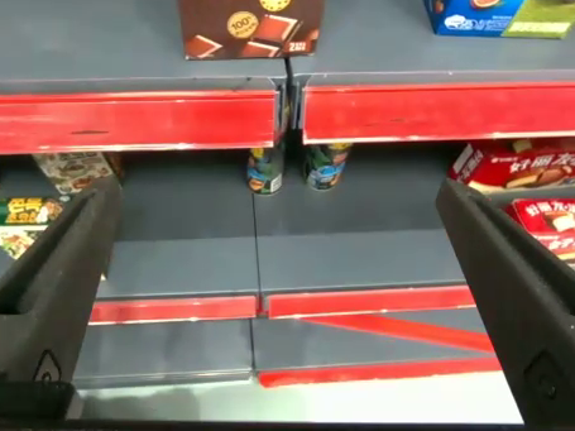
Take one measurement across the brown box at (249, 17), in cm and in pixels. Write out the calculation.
Physical size ≈ 9.4 cm
Edges: (181, 17), (321, 17)
Size in pixels = 321 - 181 = 140 px
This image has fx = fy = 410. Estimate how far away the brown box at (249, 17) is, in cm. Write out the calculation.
Depth = focal length × physical size / size in pixels = 410 × 9.4 / 140 = 27.5 cm
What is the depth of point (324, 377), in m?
0.897
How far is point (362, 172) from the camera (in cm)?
67.6
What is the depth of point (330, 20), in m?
0.318
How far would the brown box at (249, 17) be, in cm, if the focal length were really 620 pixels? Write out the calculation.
Depth = focal length × physical size / size in pixels = 620 × 9.4 / 140 = 41.6 cm
